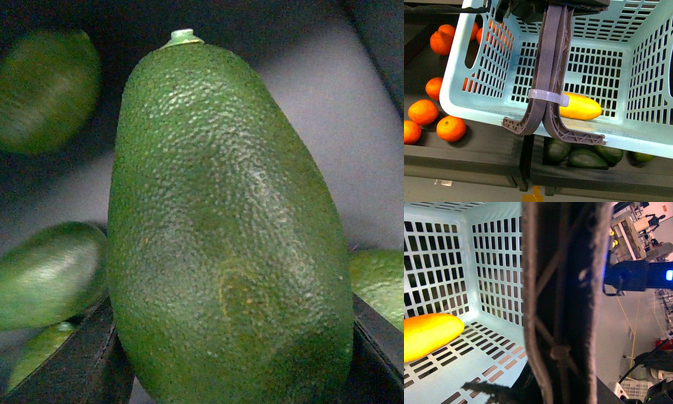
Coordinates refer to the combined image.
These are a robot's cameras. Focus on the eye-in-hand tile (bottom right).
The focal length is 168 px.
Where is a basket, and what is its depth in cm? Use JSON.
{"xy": [493, 265], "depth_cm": 29.8}
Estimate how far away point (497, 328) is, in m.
0.322
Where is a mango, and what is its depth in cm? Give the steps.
Location: (429, 334)
Opposite edges: (426, 314), (435, 349)
Span in the image = sqrt((435 - 426)**2 + (349 - 314)**2) = 36 px
Physical span ~ 5.7 cm
Depth = focal length * physical span / span in the image = 168 * 5.7 / 36 = 26.6 cm
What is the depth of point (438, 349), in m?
0.271
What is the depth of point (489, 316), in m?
0.348
